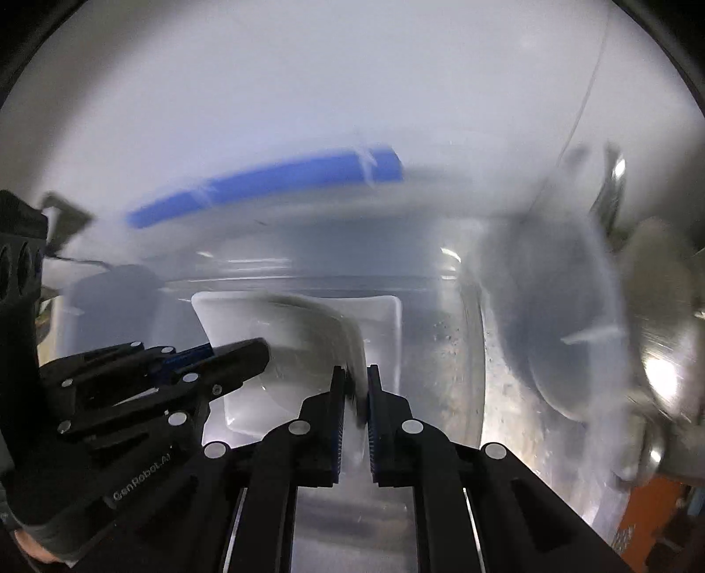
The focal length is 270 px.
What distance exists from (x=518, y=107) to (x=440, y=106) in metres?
0.050

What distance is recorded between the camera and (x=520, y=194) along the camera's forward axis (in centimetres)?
17.2

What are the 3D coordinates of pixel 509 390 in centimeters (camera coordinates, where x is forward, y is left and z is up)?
(15.4, -10.8, -5.9)

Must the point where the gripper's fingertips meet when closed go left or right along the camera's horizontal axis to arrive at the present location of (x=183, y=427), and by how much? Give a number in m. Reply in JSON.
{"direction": "left", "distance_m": 0.059}

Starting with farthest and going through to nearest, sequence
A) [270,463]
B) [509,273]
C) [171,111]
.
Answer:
[509,273]
[171,111]
[270,463]

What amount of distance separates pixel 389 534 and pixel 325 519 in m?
0.050

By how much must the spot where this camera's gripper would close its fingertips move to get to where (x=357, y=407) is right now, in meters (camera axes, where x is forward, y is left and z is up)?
(-0.013, -0.002, -0.011)

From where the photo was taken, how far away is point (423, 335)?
176mm

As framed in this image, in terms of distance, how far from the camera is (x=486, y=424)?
15.2 cm

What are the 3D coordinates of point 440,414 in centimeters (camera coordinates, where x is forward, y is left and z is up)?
(16.0, -5.9, -7.4)

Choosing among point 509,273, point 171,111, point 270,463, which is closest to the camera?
point 270,463

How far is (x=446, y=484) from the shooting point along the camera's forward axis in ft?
0.166

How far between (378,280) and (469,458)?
0.480 ft

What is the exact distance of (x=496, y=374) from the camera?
0.159 meters

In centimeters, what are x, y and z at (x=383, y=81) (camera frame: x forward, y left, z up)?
(10.9, -1.7, 12.0)

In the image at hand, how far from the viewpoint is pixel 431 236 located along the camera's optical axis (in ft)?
0.615

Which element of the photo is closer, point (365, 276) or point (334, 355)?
point (334, 355)

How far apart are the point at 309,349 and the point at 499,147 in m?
0.174

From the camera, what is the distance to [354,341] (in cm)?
11.6

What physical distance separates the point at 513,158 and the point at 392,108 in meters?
0.091

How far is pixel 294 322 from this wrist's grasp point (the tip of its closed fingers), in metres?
0.039

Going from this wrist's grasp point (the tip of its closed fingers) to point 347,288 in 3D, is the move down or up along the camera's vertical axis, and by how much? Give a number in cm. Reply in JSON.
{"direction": "up", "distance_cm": 4.7}

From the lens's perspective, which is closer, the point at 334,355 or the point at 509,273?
the point at 334,355

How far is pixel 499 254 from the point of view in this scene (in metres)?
0.176

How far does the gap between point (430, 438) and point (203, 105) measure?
0.655 feet

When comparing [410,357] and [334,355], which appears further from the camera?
[410,357]

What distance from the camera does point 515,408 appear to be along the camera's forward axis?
0.490 feet
